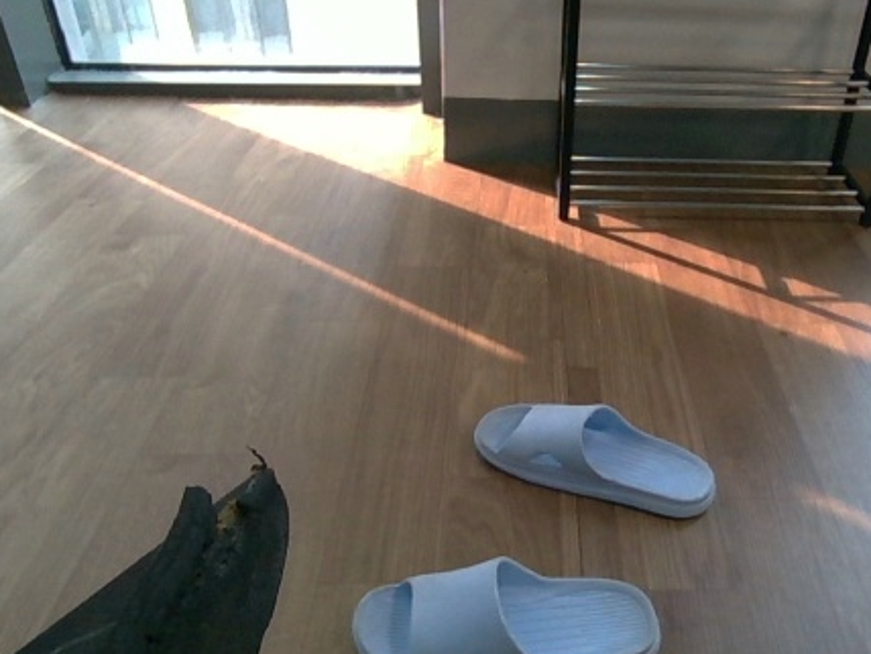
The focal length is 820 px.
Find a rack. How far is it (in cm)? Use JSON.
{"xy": [611, 182], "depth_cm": 135.7}
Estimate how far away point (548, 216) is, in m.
1.263
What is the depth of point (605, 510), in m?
0.757
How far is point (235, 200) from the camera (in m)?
1.290
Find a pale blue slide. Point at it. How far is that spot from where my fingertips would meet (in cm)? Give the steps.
Where the fingertips would meet: at (607, 498), depth ≈ 10.2 cm
Pale blue slide: at (493, 630), depth ≈ 60.1 cm
Ahead = object depth − fingertip depth = 60.1 − 10.2 = 49.9 cm
Right of the fingertips ≈ -4.1 cm
Down from the fingertips ≈ 20.3 cm
Distance = √(ahead² + right² + down²) = √(49.9² + (-4.1)² + 20.3²) = 54.0 cm
